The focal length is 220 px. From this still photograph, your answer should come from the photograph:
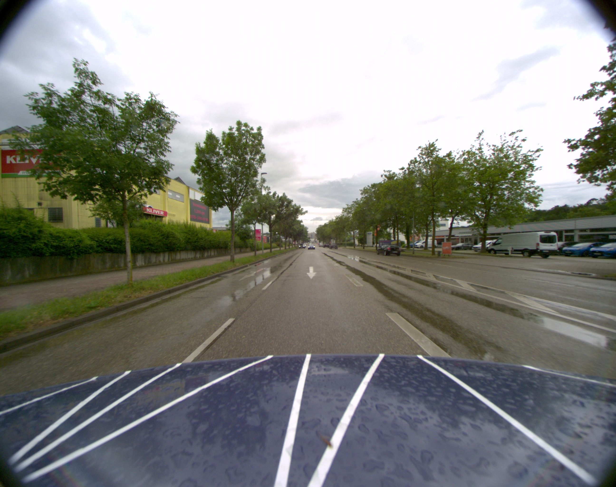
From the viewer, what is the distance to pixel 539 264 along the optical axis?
1447 cm

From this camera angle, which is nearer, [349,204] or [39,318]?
[39,318]

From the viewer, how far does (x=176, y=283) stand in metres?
8.63

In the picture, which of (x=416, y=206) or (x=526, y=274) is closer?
(x=526, y=274)

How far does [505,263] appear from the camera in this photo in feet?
50.7

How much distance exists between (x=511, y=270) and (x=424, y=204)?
396 inches

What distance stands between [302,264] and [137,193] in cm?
1159

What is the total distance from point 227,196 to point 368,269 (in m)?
10.5

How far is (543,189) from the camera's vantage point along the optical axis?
21.4 m

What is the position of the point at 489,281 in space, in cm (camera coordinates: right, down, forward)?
(733, 145, 878)

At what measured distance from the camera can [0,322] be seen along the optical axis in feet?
14.2

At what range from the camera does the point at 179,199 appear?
35919 mm

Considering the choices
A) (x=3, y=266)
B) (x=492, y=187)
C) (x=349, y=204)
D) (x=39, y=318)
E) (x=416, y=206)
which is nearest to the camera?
(x=39, y=318)

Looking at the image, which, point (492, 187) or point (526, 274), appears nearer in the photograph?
point (526, 274)

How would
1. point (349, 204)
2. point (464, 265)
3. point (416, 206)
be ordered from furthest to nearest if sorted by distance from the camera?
point (349, 204) → point (416, 206) → point (464, 265)

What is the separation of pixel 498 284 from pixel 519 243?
20006 millimetres

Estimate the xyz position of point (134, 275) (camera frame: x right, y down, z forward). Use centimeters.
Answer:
(-931, 155, 1156)

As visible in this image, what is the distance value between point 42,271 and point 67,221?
48.2 feet

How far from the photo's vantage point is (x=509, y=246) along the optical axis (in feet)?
76.1

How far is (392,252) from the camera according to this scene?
24671mm

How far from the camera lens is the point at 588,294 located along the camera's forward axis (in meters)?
6.63

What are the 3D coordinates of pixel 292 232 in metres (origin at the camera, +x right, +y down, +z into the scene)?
(-4.97, -3.83, 64.09)

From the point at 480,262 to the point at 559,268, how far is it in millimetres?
4451
